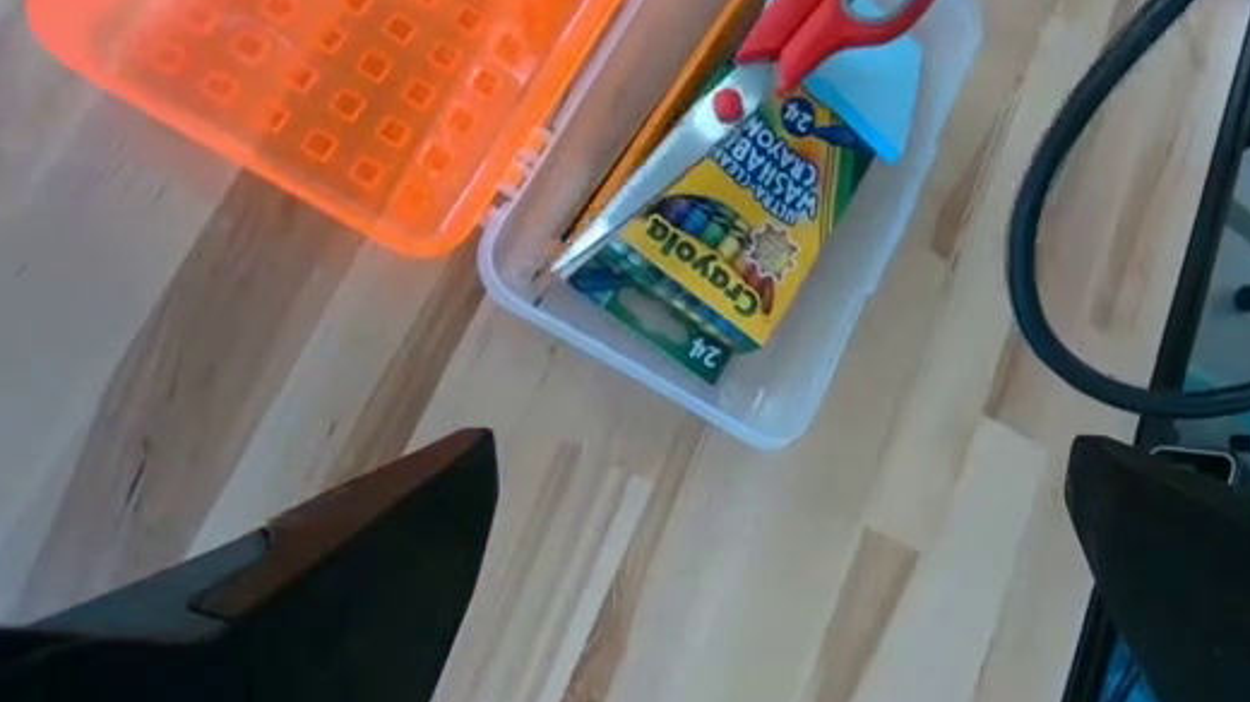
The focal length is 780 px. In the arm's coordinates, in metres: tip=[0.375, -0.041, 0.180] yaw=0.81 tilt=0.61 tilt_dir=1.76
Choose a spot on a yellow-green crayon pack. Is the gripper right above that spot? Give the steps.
Yellow-green crayon pack: at (724, 222)
Spot straight below the gripper: (560, 452)
Gap right in the picture ≈ 0.052 m
Gap up in the picture ≈ 0.084 m
Picture right, in the arm's axes = (cos(yaw), sin(yaw)) = (cos(0.81), sin(0.81)) = (0.689, 0.724)
Picture up, in the arm's axes = (-sin(yaw), cos(yaw)) = (-0.724, 0.689)
Move = gap right × picture right + gap up × picture up = 0.052 × (0.689, 0.724) + 0.084 × (-0.724, 0.689) = (-0.025, 0.096) m
Goal = tip + move = (0.375, -0.041) + (-0.025, 0.096) = (0.350, 0.055) m
Distance to move = √((-0.025)² + 0.096²) = 0.099 m
Lined up (within 0.02 m)? 0.099 ≥ 0.02, so no
